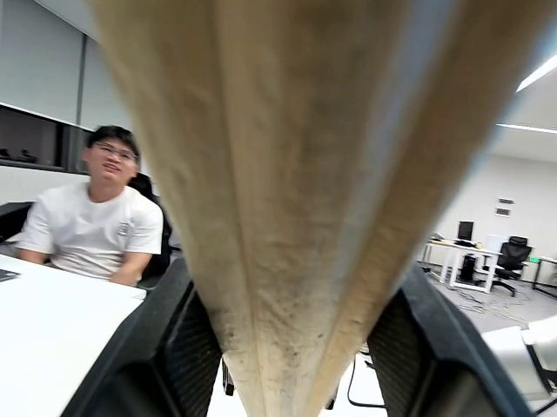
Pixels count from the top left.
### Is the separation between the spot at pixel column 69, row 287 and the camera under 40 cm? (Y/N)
N.

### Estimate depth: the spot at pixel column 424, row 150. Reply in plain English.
It's 4 cm away.

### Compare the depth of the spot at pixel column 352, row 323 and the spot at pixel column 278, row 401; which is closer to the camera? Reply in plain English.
Looks like the spot at pixel column 352, row 323.

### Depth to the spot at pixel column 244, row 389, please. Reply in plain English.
It's 9 cm away.

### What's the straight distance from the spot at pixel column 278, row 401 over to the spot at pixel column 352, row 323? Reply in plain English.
Just about 5 cm.

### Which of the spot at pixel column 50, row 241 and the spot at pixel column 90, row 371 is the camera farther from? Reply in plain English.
the spot at pixel column 50, row 241

